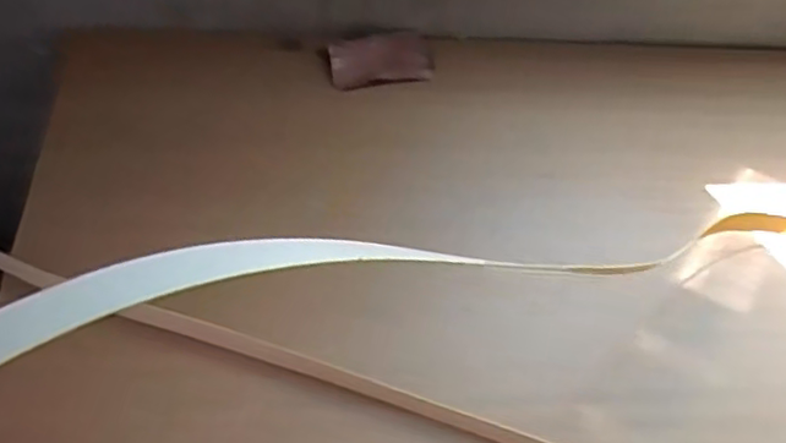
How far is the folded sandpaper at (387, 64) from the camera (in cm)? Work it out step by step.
Edge pixels: (329, 66), (431, 54)
Actual size ≈ 11.7 cm
Apparent size = √((431 - 329)² + (66 - 54)²) = 103 px
Focal length ≈ 750 px
Depth = focal length · actual size / apparent size = 750 · 11.7 / 103 = 85.2 cm
